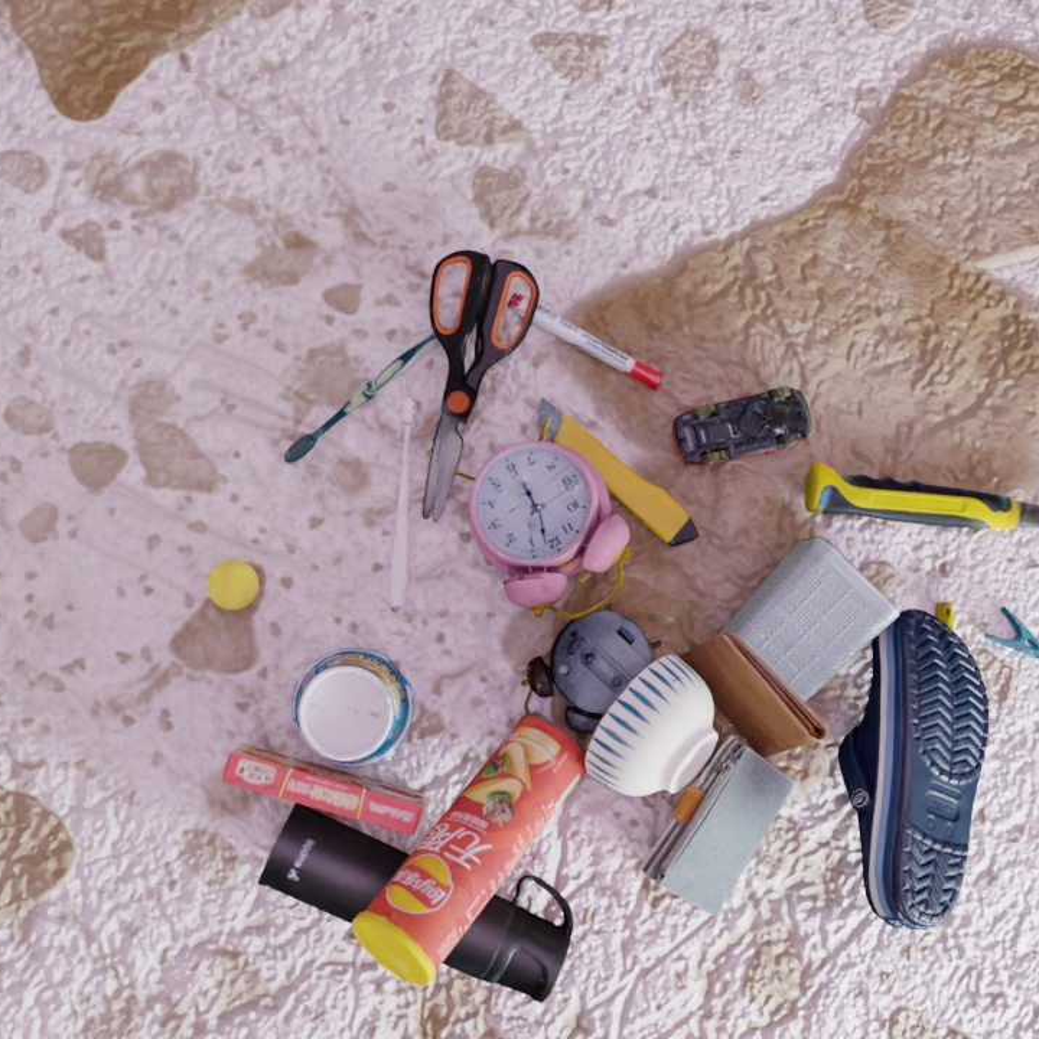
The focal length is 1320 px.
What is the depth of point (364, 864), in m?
1.01
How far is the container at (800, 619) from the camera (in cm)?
108.2
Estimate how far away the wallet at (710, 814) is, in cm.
106.6
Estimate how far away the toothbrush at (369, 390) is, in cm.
110.0
